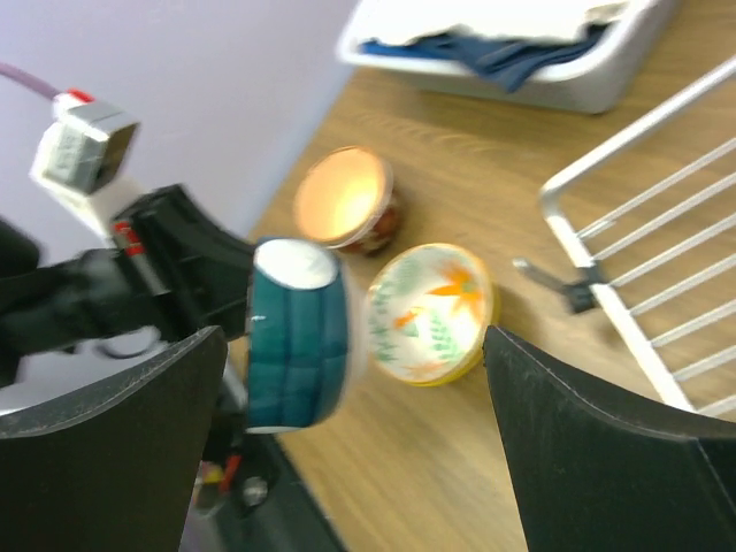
<question>What is the projected distance from the fingertips to the floral bowl located at (432, 299) along the approach direction?
(1) 0.60 m
(2) 0.10 m
(3) 0.18 m
(4) 0.33 m</question>
<answer>(3)</answer>
<question>Measure the sideways offset of the floral bowl located at (432, 299) from the jaws.
(1) 0.07 m to the right
(2) 0.07 m to the left</question>
<answer>(1)</answer>
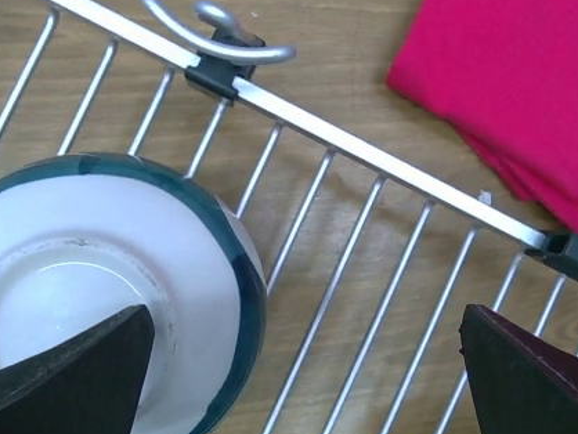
<question>Measure the sideways offset of the white bowl located at (75, 238) from the jaws.
(1) 0.06 m to the left
(2) 0.06 m to the right</question>
<answer>(1)</answer>
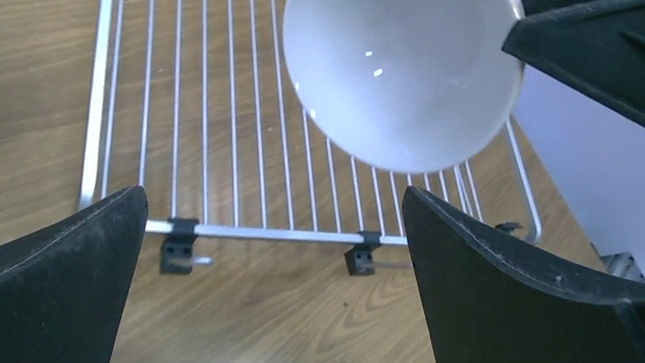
<question>Measure the sideways offset of the white bowl located at (402, 9) from the jaws.
(1) 0.06 m to the left
(2) 0.06 m to the right</question>
<answer>(2)</answer>
